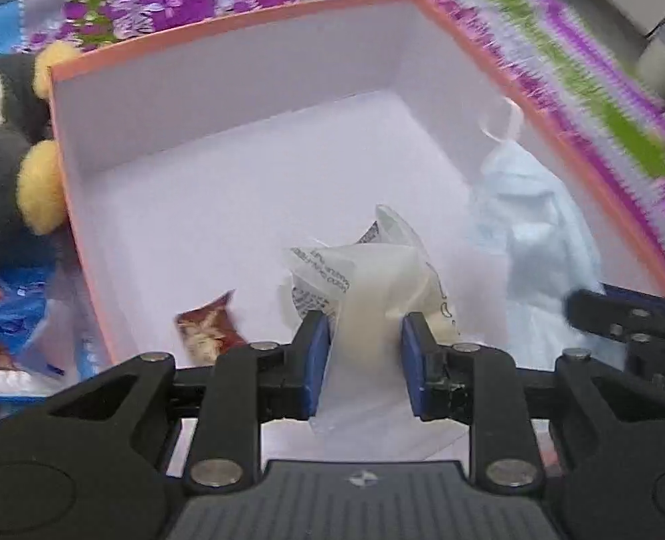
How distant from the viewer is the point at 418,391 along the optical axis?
10.2 cm

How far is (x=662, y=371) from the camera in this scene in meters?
0.14

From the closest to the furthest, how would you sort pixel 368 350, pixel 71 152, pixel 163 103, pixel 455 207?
pixel 368 350 → pixel 71 152 → pixel 163 103 → pixel 455 207

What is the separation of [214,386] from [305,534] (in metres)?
0.04

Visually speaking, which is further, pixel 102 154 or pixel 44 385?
pixel 102 154

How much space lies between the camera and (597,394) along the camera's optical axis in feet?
0.25

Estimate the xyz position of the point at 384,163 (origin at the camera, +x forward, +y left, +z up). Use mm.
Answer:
(422, -44, 91)

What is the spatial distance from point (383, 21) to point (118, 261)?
284 mm

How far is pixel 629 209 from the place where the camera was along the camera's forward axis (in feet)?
1.46

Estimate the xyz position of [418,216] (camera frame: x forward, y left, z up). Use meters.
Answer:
(0.403, -0.070, 0.043)

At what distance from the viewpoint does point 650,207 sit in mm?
456

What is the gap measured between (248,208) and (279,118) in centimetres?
9.6

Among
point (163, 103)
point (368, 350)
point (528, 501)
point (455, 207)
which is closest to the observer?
point (528, 501)

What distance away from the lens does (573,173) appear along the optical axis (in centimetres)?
31.0

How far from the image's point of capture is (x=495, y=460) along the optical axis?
0.06m

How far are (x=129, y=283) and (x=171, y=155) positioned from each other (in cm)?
11.6

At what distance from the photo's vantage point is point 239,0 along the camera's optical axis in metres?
0.48

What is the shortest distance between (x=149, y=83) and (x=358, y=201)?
18.7 centimetres

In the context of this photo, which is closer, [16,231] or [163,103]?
[16,231]

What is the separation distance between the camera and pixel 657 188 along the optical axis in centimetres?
47.3

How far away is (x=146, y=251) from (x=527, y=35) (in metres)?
0.52

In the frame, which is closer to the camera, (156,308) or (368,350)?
(368,350)

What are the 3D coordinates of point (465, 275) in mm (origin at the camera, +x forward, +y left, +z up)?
(383, -104, -5)
